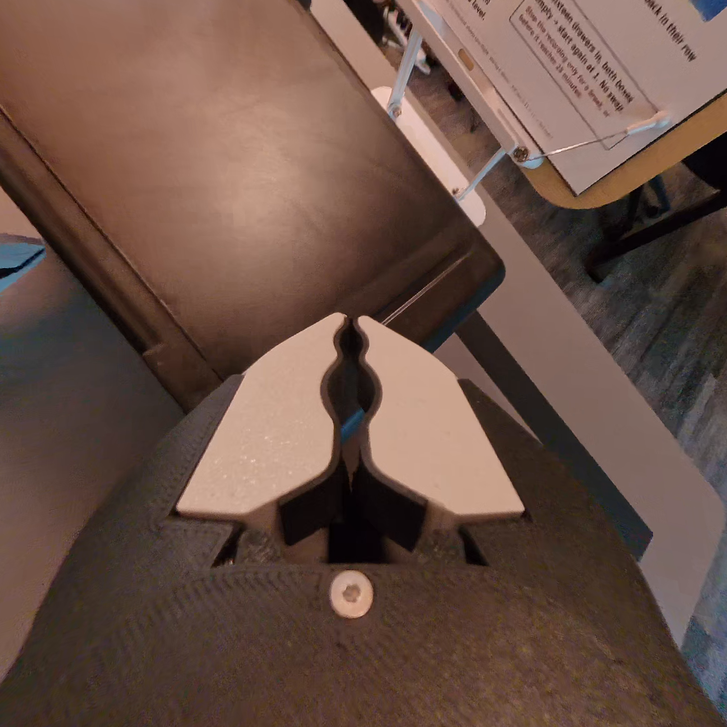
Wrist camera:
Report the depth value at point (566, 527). Roughly 65 mm.
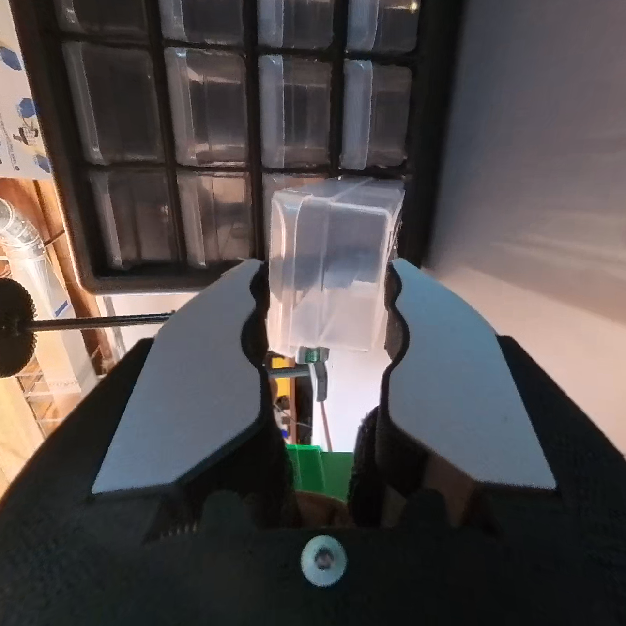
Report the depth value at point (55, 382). Roughly 3798 mm.
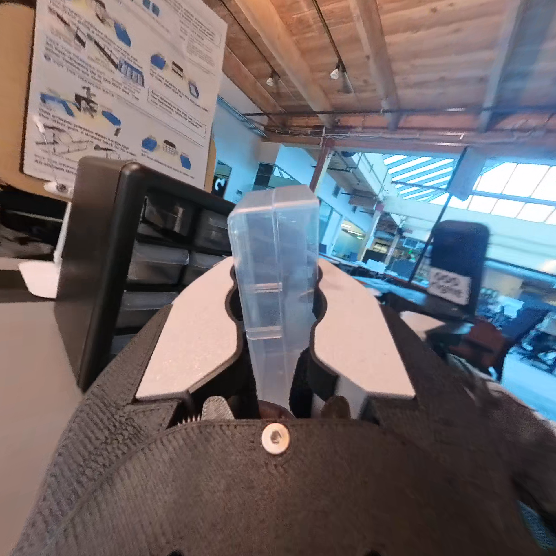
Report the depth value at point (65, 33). Roughly 332 mm.
